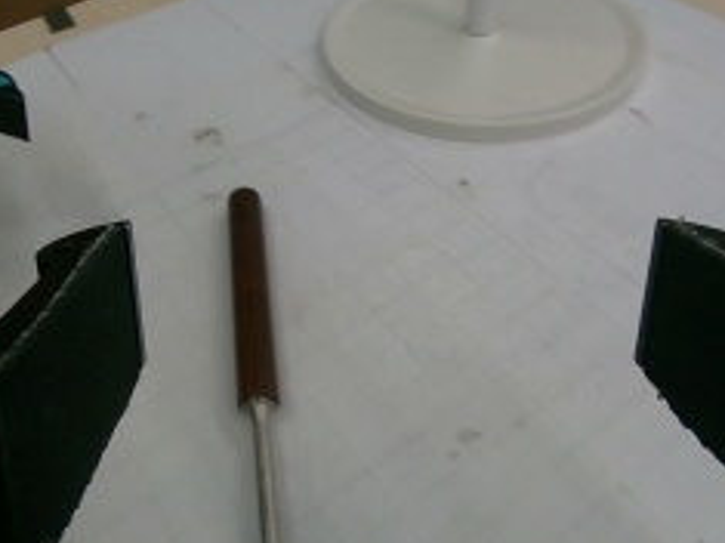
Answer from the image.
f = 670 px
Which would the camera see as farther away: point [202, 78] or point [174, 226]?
point [202, 78]
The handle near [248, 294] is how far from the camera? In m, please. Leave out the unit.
0.297
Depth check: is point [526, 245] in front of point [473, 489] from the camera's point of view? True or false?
false
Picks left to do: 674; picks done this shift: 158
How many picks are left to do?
674 picks
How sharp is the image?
It is rather soft and slightly blurry.
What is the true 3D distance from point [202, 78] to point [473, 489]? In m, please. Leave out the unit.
0.321
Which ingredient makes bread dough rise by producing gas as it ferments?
Yeast
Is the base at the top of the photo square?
No, it's round.
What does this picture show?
A tool with a brown handle and a thin metal shaft lies on a marked white surface between two dark gripper fingers, with a round pale base behind it.
